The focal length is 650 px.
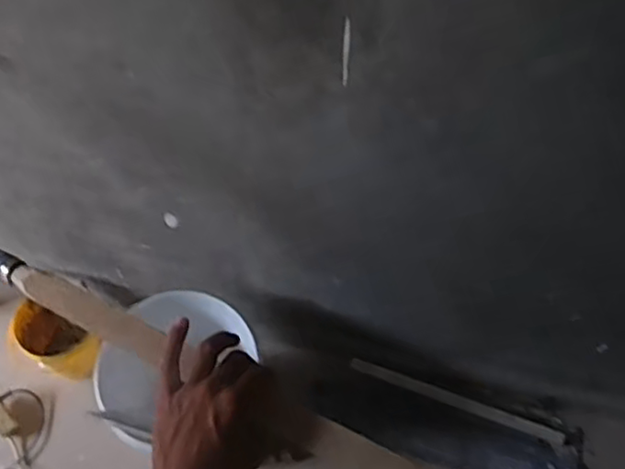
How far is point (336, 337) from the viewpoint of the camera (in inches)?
57.79

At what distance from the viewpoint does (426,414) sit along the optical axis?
1445 millimetres

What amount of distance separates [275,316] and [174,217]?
385 mm

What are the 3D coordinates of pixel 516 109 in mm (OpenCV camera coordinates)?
(238, -146, 778)

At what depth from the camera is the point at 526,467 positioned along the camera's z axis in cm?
142.2

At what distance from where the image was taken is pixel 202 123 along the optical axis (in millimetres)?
910

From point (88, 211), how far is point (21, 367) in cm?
54.6

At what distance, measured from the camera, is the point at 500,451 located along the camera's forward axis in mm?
1434

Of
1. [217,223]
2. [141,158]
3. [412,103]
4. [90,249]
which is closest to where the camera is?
[412,103]

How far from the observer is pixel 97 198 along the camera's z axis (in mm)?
1145

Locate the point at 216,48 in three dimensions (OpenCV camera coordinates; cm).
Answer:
(-11.5, -22.2, 77.0)

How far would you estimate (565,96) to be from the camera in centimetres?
74.9

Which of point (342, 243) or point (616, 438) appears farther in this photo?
point (616, 438)

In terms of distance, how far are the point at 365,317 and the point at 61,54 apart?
2.483 ft

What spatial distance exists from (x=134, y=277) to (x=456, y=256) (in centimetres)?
71.8

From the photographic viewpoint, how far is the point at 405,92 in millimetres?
775

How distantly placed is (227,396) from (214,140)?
521 millimetres

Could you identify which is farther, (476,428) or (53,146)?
(476,428)

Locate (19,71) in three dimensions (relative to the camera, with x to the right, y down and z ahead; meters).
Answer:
(-0.417, -0.233, 0.905)

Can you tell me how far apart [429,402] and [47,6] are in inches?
43.84

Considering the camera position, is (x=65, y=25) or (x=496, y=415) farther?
(x=496, y=415)

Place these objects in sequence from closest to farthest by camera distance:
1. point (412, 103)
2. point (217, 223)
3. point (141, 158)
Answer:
1. point (412, 103)
2. point (141, 158)
3. point (217, 223)

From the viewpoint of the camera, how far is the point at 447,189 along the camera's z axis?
3.070 ft
